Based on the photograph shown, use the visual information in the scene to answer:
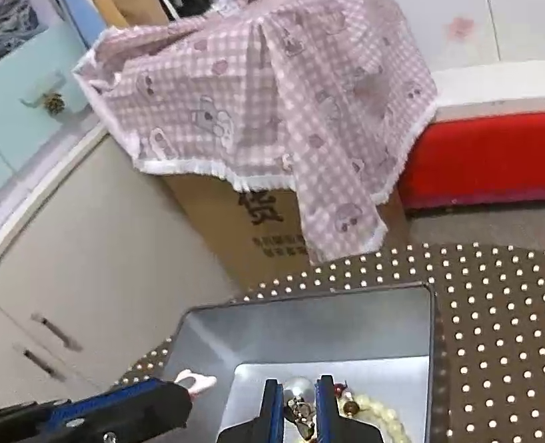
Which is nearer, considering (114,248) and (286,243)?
(114,248)

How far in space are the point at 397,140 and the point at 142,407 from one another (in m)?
0.988

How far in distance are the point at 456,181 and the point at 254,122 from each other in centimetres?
71.5

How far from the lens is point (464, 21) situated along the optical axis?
3.757 ft

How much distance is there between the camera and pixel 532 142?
97.5 cm

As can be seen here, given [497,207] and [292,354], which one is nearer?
[292,354]

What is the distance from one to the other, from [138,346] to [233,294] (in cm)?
39.3

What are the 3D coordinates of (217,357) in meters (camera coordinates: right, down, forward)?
(-0.036, 0.086, 0.252)

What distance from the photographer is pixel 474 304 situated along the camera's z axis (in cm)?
23.0

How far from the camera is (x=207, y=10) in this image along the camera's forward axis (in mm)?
1156

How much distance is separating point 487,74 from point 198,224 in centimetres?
100.5

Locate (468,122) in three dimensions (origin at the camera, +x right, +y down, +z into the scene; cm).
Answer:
(53.7, -29.7, 104.2)

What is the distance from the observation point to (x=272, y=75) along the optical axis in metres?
0.679

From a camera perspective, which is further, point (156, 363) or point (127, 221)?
point (127, 221)

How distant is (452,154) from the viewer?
1.093m

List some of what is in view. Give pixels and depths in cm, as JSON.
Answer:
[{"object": "small pearl-topped metal earring", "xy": [300, 394], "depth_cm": 22.1}]

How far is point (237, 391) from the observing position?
0.840ft

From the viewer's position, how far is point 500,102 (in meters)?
0.994
